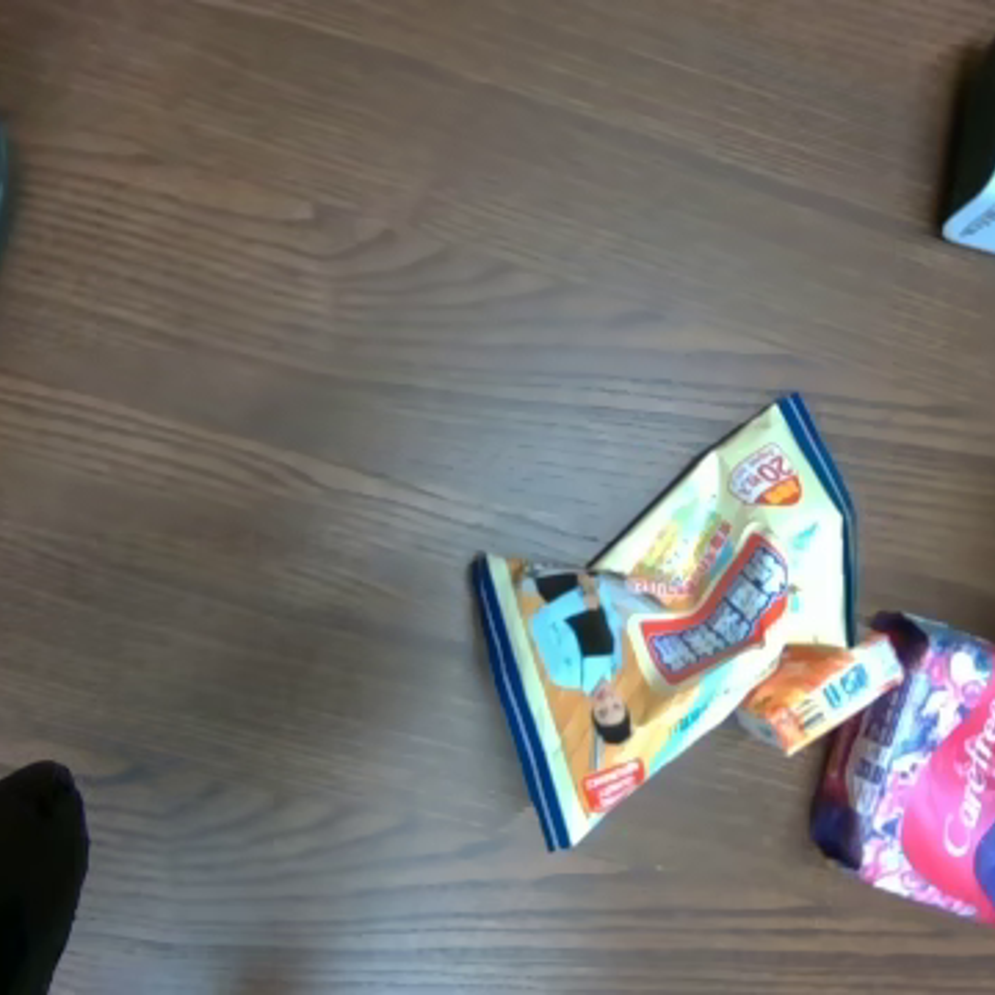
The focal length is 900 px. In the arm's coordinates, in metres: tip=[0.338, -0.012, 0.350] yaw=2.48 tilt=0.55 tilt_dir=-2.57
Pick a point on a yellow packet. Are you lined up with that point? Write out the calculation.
Yellow packet: pixel (639, 639)
Going straight down, the gripper lands at: (399, 606)
Offset right in the picture: about 0.110 m
Offset up in the picture: about -0.013 m
Picture right, in the arm's axes = (cos(yaw), sin(yaw)) = (cos(2.48), sin(2.48)) = (-0.789, 0.614)
Picture up, in the arm's axes = (-sin(yaw), cos(yaw)) = (-0.614, -0.789)
Move = offset right * picture right + offset up * picture up = 0.110 * (-0.789, 0.614) + (-0.013) * (-0.614, -0.789) = (-0.079, 0.078) m
Target = tip + move = (0.338, -0.012) + (-0.079, 0.078) = (0.259, 0.066) m
Length of the move = sqrt((-0.079)^2 + 0.078^2) = 0.111 m
Lined up (within 0.02 m)? 0.111 >= 0.02, so no
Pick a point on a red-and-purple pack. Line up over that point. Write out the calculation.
Red-and-purple pack: pixel (941, 764)
Going straight down, the gripper lands at: (399, 606)
Offset right in the picture: about 0.260 m
Offset up in the picture: about -0.075 m
Picture right, in the arm's axes = (cos(yaw), sin(yaw)) = (cos(2.48), sin(2.48)) = (-0.789, 0.614)
Picture up, in the arm's axes = (-sin(yaw), cos(yaw)) = (-0.614, -0.789)
Move = offset right * picture right + offset up * picture up = 0.260 * (-0.789, 0.614) + (-0.075) * (-0.614, -0.789) = (-0.159, 0.219) m
Target = tip + move = (0.338, -0.012) + (-0.159, 0.219) = (0.179, 0.207) m
Length of the move = sqrt((-0.159)^2 + 0.219^2) = 0.271 m
Lined up to begin with (within 0.02 m)? 0.271 >= 0.02, so no
